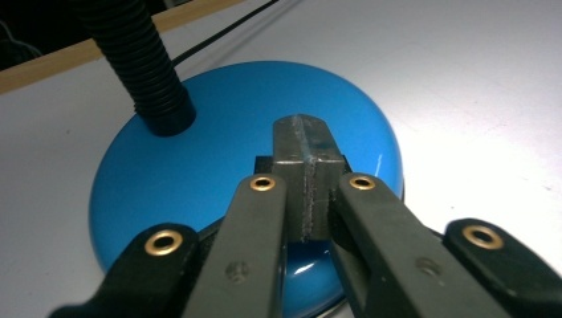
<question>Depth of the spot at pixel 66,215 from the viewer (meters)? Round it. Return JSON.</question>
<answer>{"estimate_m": 0.15}</answer>
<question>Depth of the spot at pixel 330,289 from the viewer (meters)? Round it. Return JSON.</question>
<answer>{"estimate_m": 0.09}</answer>
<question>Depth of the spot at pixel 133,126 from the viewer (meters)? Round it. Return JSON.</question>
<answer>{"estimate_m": 0.15}</answer>
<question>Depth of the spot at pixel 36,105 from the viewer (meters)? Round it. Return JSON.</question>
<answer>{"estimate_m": 0.22}</answer>
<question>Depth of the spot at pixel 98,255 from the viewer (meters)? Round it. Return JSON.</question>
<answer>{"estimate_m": 0.11}</answer>
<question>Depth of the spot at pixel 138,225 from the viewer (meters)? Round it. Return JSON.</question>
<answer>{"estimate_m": 0.11}</answer>
